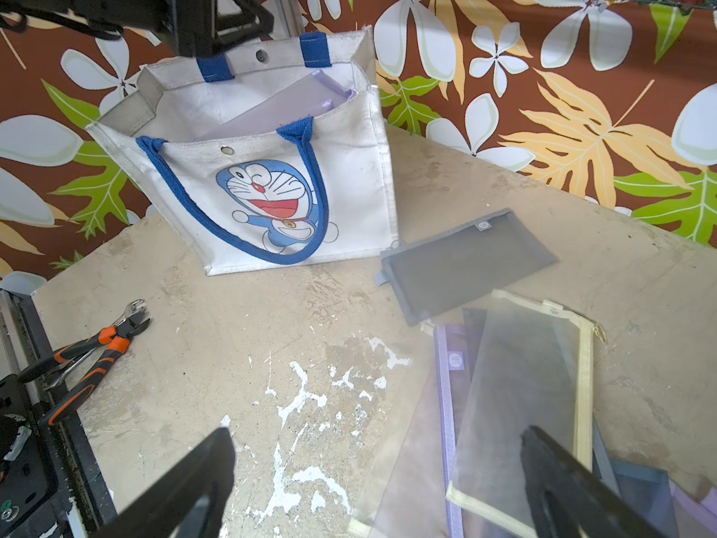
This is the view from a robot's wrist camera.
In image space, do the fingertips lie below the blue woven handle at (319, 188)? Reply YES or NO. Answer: YES
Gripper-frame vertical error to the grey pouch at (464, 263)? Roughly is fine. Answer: 10 centimetres down
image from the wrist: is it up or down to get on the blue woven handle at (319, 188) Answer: up
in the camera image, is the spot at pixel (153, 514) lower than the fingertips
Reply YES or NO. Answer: YES
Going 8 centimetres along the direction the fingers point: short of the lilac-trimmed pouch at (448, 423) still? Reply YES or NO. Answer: YES
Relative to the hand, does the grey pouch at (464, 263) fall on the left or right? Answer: right
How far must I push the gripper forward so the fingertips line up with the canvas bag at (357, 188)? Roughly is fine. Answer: about 33 centimetres
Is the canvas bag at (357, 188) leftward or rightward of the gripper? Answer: left
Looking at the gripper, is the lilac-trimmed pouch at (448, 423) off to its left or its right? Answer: right
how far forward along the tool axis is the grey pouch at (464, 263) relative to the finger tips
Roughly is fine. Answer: about 34 centimetres
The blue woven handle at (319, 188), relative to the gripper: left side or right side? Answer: left
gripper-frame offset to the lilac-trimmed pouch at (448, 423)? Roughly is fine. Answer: 7 centimetres right, 19 centimetres down, 16 centimetres forward
